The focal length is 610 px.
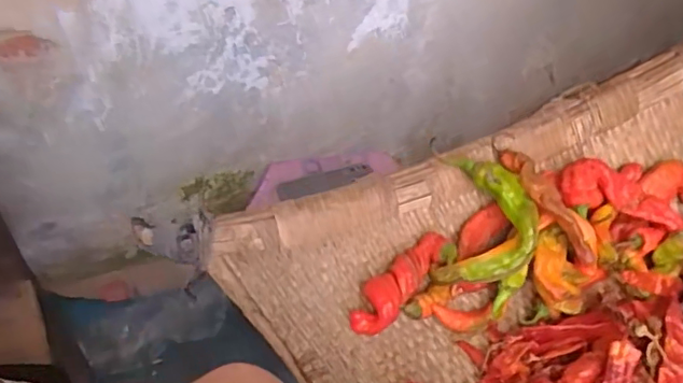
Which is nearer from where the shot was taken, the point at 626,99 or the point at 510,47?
the point at 626,99

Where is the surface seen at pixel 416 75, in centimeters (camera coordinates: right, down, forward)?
(12.9, -19.9, 104.6)

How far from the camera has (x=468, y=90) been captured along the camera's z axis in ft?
3.702

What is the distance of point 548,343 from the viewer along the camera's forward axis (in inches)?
19.45

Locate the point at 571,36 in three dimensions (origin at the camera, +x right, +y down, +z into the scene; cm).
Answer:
(44.6, -30.2, 118.1)

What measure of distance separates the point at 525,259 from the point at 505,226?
5.2 cm

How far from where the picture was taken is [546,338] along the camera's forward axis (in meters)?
0.498

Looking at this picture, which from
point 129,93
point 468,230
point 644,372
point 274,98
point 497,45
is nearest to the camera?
point 644,372

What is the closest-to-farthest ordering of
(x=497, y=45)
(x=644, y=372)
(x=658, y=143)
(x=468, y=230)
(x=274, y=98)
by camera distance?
(x=644, y=372)
(x=468, y=230)
(x=658, y=143)
(x=274, y=98)
(x=497, y=45)

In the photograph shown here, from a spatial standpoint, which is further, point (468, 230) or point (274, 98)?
point (274, 98)

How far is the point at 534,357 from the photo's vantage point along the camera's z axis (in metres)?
0.482

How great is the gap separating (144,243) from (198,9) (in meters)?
0.386

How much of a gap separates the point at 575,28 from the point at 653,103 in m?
0.631

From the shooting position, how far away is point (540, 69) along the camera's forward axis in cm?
119.4

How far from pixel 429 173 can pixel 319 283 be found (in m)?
0.139

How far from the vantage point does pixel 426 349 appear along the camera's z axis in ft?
1.689

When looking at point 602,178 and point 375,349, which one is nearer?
point 375,349

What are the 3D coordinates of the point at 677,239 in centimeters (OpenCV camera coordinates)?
(29.8, 4.3, 54.2)

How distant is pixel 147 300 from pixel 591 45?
97.4cm

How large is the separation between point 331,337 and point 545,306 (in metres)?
0.185

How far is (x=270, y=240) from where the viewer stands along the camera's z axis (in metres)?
0.524

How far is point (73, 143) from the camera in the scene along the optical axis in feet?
2.551

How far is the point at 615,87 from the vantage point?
0.589 m
